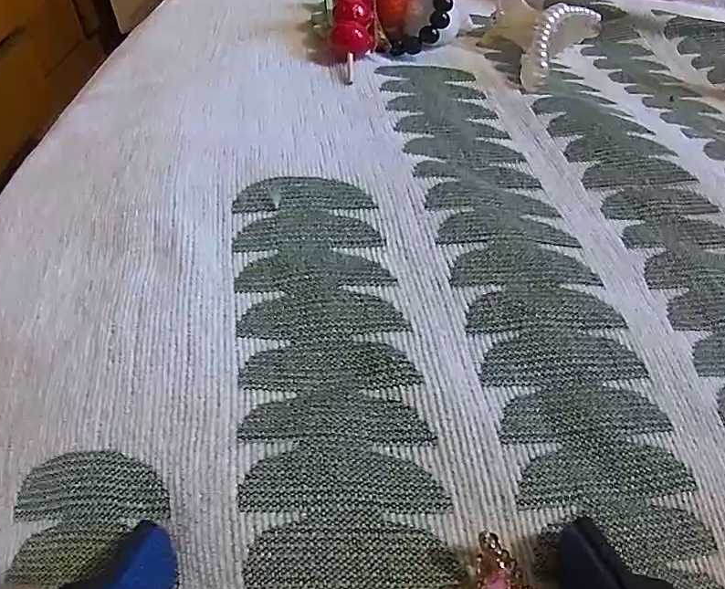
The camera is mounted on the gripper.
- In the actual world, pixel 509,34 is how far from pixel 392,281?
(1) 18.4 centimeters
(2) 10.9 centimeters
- 1
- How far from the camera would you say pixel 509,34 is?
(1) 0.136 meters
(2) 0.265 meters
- 2
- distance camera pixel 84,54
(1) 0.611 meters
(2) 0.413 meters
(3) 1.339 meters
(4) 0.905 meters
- 3
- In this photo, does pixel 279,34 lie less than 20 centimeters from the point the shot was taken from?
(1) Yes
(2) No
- 2
